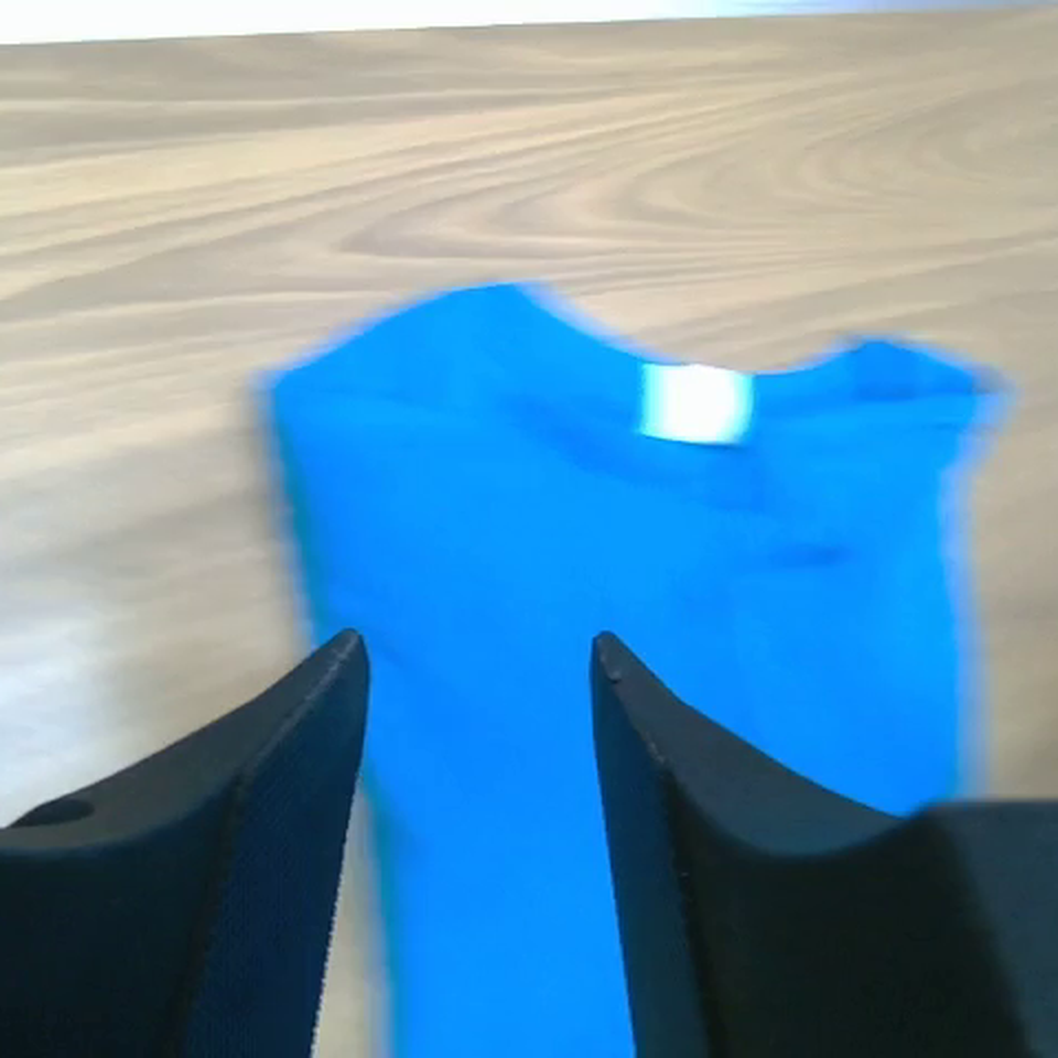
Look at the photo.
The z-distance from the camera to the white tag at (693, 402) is 28.3 cm.
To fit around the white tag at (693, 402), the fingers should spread 2.7 cm.
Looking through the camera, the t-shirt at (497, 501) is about 25.4 cm away.
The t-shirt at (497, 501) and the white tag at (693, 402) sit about 7.8 cm from each other.
